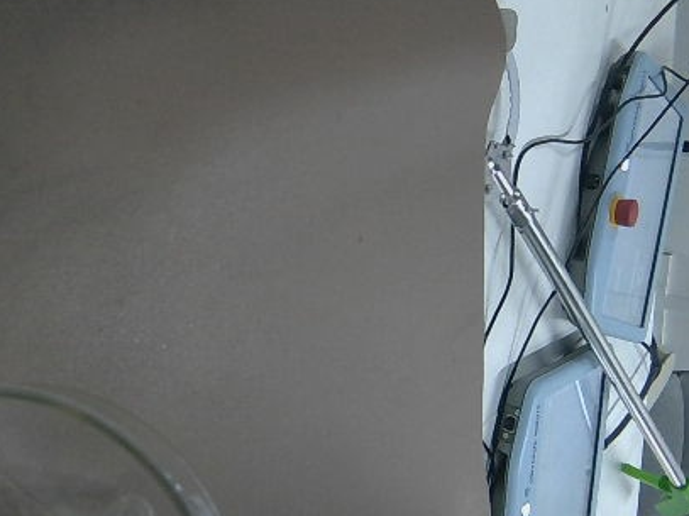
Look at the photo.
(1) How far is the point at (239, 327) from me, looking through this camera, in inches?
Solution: 11.9
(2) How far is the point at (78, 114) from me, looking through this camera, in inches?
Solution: 9.0
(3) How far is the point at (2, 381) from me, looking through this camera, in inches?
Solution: 8.8
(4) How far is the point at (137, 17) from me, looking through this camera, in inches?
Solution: 9.4
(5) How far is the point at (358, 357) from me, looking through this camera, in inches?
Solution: 14.5
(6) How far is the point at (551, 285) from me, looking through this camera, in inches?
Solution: 29.1
